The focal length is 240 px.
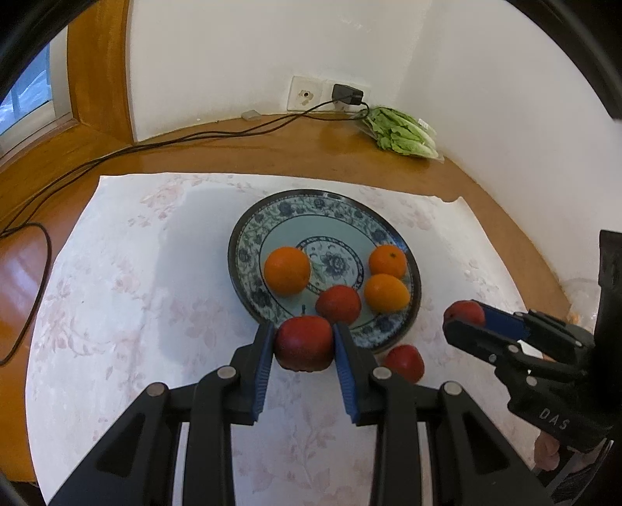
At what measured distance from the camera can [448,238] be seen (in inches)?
11.50

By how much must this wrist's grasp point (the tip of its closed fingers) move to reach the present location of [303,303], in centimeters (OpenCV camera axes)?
(0.3, -0.6, 5.5)

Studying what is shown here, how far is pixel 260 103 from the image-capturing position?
1.343ft

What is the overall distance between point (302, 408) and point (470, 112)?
0.771m

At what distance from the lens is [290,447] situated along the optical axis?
124 mm

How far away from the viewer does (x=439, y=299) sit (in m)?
0.225

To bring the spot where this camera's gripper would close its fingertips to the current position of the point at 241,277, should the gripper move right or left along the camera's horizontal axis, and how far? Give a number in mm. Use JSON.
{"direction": "left", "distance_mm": 44}

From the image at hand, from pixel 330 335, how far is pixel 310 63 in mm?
549

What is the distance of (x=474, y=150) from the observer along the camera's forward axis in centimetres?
48.8

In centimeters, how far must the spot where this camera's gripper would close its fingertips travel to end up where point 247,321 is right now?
5.7

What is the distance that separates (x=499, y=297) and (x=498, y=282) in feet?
0.087

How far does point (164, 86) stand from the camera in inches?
10.37

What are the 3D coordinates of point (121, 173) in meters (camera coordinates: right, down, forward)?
(-0.263, -0.137, 0.257)

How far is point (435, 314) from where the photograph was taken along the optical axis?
21.3 centimetres

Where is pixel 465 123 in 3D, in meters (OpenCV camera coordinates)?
(0.471, -0.409, 0.468)

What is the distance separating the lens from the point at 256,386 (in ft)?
0.246

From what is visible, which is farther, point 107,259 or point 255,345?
point 107,259

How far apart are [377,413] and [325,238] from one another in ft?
0.599

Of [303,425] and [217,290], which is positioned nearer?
[303,425]

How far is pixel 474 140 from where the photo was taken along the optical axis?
47.2 cm

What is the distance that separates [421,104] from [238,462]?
86.7cm

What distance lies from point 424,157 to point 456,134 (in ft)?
0.609

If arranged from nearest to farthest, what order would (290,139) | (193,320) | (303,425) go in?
(303,425) < (193,320) < (290,139)

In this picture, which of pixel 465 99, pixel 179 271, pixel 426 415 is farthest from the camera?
pixel 465 99

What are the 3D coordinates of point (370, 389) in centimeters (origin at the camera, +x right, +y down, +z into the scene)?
(2.4, 4.3, 7.2)

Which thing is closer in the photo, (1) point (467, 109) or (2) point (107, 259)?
(2) point (107, 259)

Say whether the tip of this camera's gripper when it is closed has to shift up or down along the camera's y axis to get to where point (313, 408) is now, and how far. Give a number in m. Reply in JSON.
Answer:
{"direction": "down", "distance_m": 0.063}
